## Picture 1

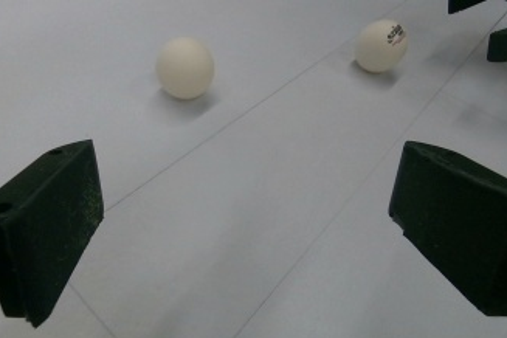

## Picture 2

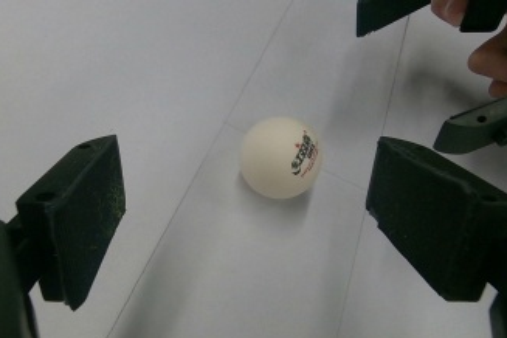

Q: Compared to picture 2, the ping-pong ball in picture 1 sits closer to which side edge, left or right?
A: Left.
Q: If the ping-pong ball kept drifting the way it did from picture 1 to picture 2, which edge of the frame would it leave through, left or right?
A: Right.
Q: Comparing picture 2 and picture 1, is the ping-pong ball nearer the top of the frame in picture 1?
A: Yes.
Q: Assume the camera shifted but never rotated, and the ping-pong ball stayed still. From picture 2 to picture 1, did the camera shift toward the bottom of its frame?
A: Yes.
